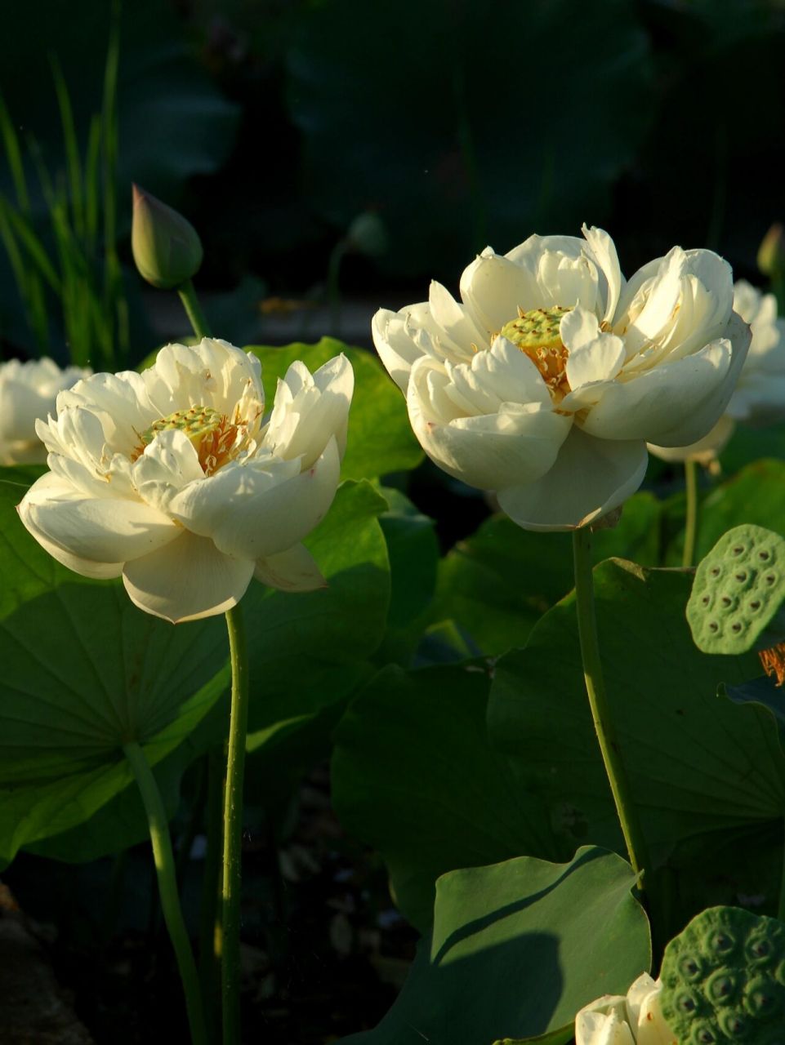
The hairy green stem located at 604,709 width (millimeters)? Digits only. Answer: 8
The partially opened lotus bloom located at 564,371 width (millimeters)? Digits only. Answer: 172
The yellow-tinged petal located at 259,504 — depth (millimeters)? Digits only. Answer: 947
